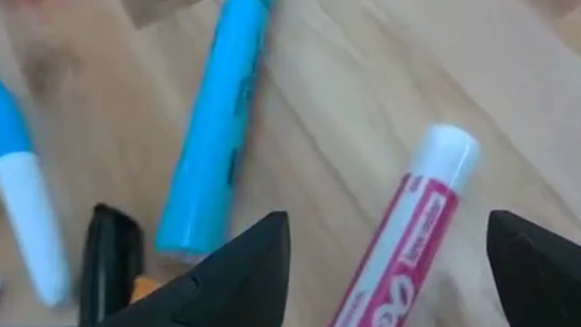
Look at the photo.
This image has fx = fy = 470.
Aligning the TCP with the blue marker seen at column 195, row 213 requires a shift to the left.
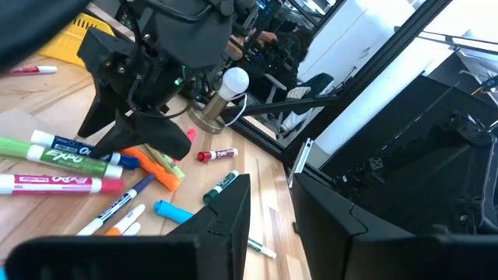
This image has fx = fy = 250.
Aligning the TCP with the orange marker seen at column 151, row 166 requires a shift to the left.
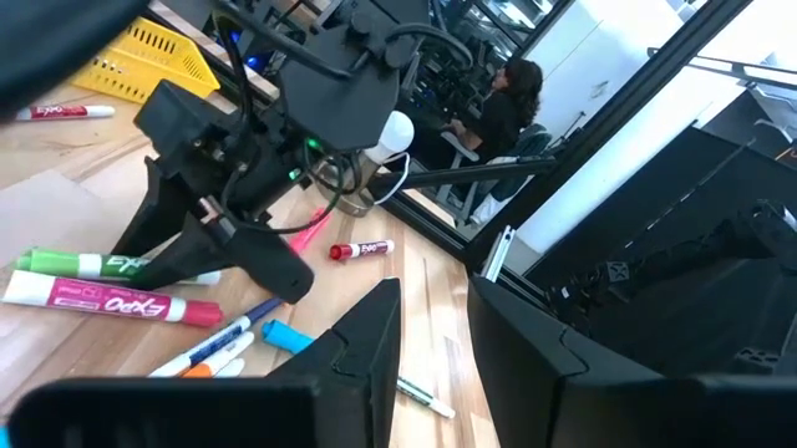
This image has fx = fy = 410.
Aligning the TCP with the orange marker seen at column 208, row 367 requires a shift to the left.
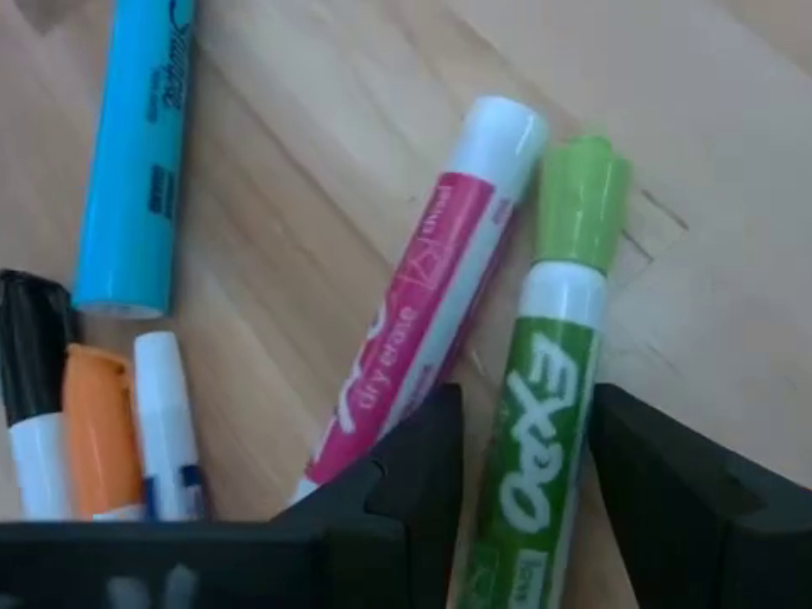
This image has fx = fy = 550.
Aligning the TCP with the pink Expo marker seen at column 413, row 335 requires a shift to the left.
